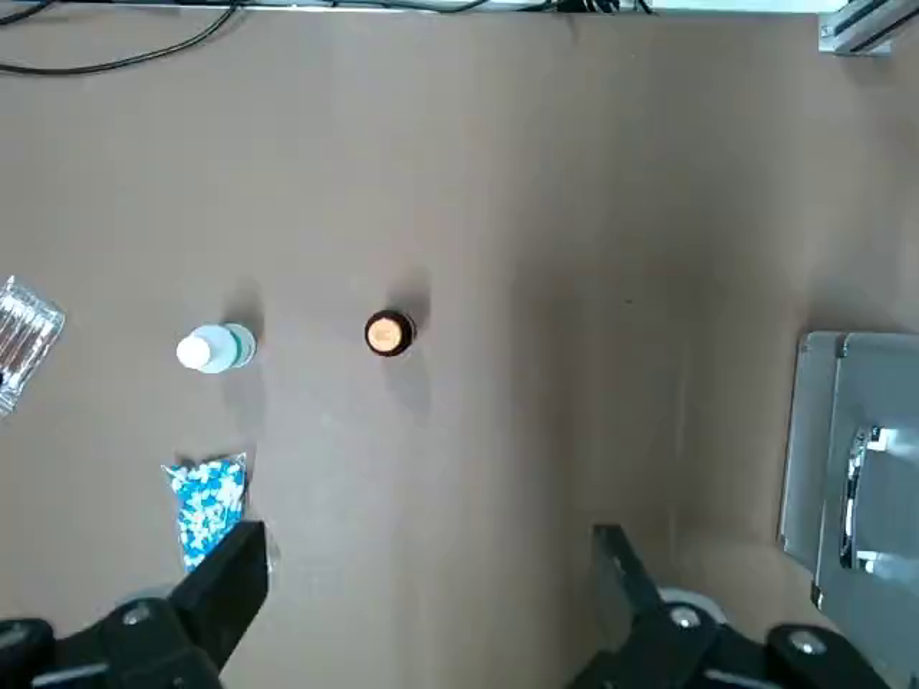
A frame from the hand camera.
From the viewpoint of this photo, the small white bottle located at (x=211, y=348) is 20 inches away.
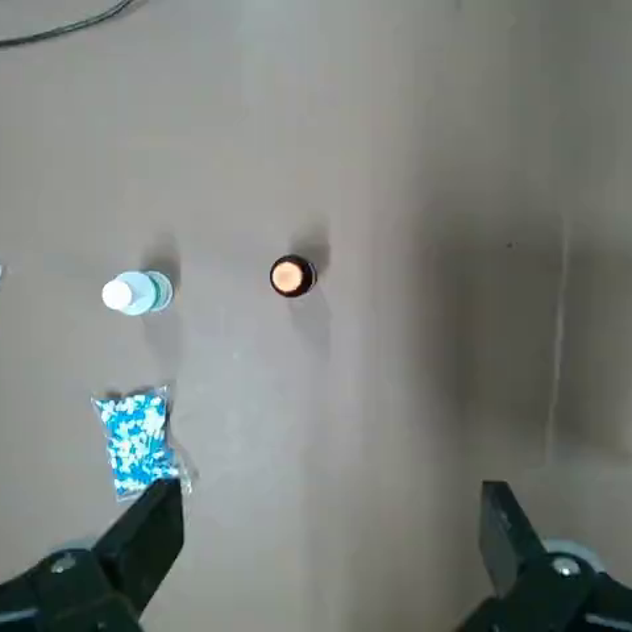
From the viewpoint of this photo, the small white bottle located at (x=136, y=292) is 20 inches away.
